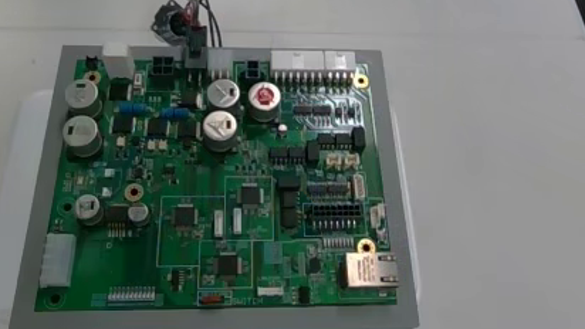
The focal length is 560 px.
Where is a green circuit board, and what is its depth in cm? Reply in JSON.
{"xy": [307, 203], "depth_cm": 29.1}
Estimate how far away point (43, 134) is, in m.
0.331
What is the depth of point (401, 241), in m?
0.284
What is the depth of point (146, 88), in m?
0.317
